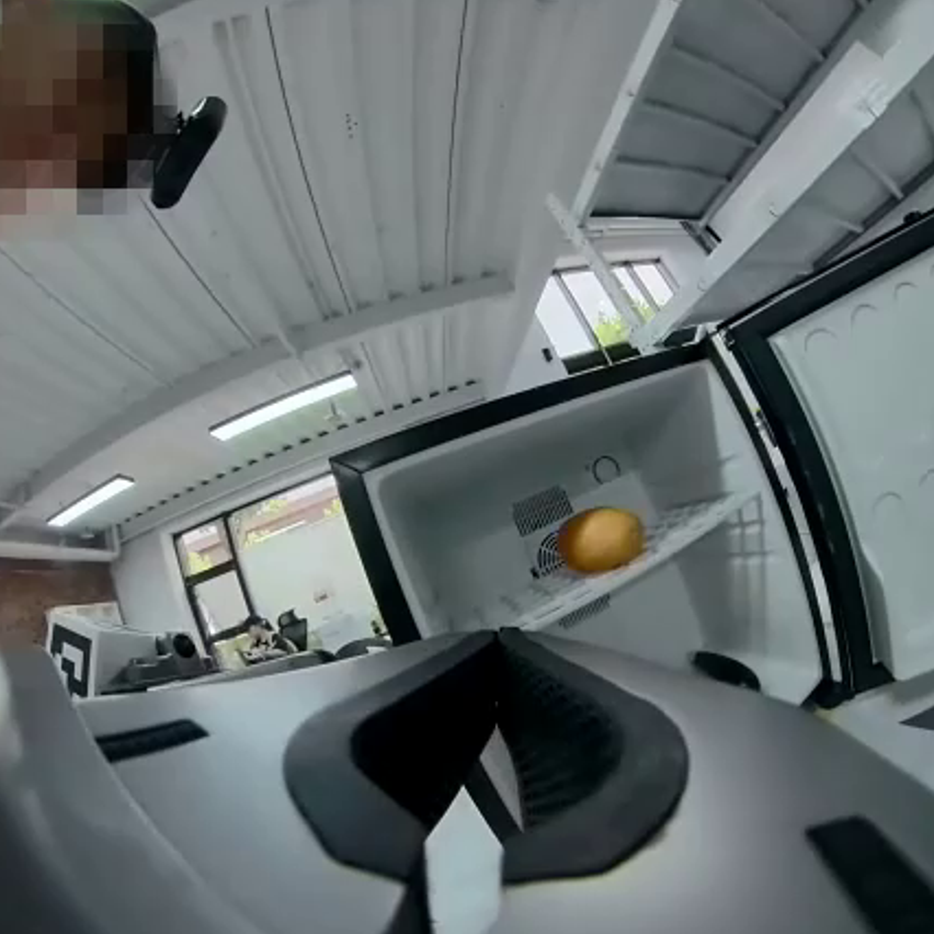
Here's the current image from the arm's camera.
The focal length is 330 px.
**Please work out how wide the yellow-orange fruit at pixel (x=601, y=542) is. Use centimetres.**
8.2cm

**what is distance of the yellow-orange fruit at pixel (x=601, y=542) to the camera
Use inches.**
11.2in

